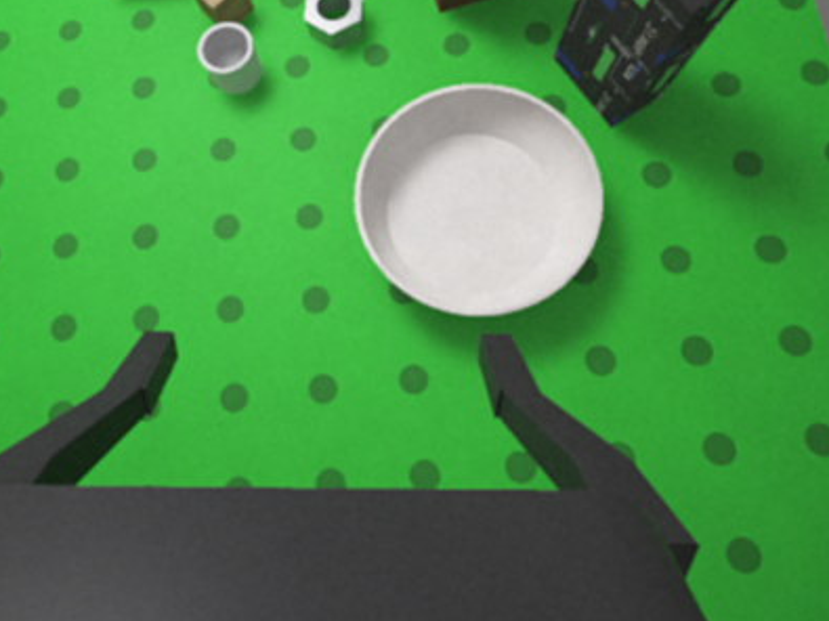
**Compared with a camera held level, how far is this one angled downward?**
81 deg

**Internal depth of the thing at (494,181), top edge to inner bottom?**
3cm

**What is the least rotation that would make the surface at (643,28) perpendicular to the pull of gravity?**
90 deg

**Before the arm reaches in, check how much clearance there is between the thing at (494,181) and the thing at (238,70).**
9cm

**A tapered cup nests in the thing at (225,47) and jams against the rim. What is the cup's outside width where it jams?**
3cm

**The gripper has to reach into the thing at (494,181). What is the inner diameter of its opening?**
12cm

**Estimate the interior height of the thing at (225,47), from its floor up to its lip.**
2cm

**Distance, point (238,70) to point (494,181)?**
16cm

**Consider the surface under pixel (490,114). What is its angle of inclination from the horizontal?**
60 deg

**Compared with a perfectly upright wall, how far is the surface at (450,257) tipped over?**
90 deg

